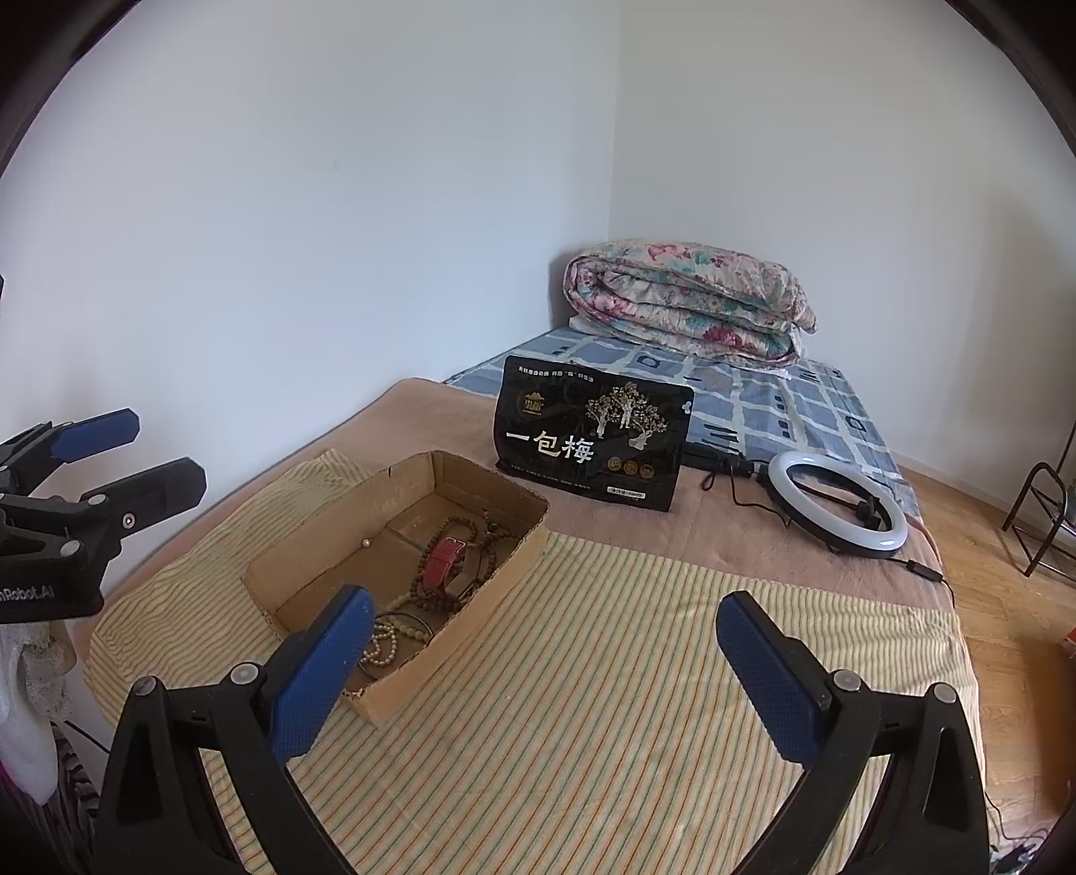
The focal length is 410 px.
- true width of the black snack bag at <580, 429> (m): 0.150
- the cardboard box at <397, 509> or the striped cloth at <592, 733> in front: striped cloth
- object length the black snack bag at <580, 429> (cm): 23.4
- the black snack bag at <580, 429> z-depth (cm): 50.0
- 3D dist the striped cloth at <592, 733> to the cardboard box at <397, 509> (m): 0.309
